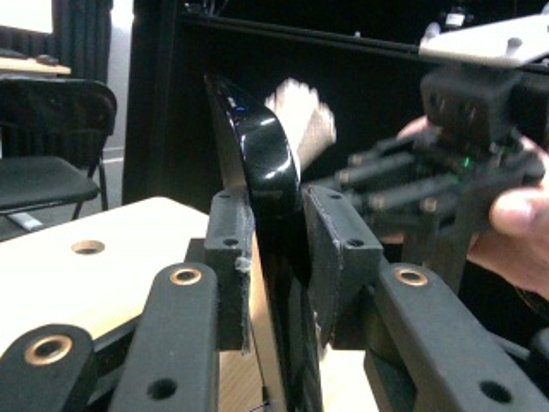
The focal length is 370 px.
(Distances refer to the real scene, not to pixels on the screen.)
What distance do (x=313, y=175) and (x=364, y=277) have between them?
49.58 inches

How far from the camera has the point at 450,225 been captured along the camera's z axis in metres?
0.174

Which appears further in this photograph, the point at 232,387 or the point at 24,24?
the point at 24,24

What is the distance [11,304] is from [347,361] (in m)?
0.394

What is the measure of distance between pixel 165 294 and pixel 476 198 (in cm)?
15.6

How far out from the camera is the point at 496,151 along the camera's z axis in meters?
0.190

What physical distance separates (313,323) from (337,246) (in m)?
0.028

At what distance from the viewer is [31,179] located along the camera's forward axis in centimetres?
110.6

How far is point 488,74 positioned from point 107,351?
0.194 metres

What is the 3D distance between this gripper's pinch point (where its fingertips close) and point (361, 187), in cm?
11.2

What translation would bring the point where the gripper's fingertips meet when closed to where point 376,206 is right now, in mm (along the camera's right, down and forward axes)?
(46, -7, 58)

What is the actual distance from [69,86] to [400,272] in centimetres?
112.1

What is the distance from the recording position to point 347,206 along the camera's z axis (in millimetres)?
93

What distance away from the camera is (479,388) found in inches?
1.99

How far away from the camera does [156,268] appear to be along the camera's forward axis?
530 mm

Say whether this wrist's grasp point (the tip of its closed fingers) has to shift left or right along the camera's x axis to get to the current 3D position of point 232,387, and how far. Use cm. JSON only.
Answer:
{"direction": "left", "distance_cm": 4.2}

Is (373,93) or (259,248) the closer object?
(259,248)

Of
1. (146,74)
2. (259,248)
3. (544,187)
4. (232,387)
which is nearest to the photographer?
(259,248)

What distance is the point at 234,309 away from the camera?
3.14 inches

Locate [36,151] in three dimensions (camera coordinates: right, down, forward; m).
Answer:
(-1.359, -0.310, 2.015)

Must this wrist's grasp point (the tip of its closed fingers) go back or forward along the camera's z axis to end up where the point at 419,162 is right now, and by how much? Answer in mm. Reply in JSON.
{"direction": "forward", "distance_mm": 98}

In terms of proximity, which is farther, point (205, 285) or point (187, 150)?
point (187, 150)

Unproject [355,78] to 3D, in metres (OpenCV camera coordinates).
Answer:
(0.253, -0.401, 1.194)

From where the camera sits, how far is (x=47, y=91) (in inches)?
36.94

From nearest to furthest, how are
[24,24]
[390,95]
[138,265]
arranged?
[138,265] < [390,95] < [24,24]

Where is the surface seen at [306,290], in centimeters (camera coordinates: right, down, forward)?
(0.8, 2.2, 9.5)

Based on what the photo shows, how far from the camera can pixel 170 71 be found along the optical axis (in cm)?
139.2
